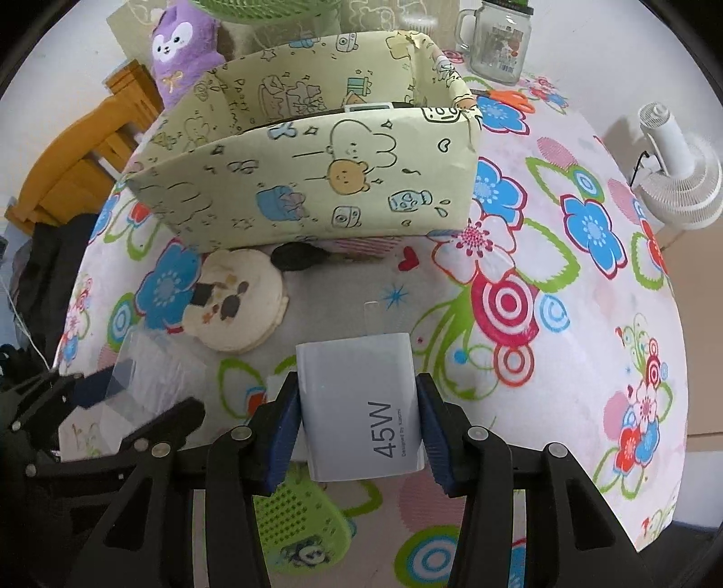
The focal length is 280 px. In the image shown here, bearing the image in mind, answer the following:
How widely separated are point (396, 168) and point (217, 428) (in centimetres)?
18.5

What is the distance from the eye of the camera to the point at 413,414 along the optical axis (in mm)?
97

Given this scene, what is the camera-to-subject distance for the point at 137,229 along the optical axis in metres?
0.222

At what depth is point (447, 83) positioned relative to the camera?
0.350 feet

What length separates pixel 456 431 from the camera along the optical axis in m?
0.077

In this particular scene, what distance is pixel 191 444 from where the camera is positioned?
5.93 inches

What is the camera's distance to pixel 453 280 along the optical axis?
0.558 feet

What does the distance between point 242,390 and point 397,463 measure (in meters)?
0.112

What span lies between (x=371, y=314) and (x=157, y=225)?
23.3cm

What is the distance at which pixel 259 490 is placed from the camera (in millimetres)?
61

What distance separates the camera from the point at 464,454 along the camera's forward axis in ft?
0.225

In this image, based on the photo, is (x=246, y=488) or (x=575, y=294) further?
(x=575, y=294)

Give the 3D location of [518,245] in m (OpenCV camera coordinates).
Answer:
(0.115, -0.046, 0.173)

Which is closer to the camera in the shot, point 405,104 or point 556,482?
point 556,482

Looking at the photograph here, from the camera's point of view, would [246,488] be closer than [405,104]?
Yes

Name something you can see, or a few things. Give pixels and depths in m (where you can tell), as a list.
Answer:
- table [565,316]: 0.154 m
- clear box [149,370]
- storage box [316,190]: 0.130 m
- white charger [362,407]: 0.098 m

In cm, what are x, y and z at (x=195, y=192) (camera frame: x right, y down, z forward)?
(-9.0, -6.4, 12.4)

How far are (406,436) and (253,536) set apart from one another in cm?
6.6
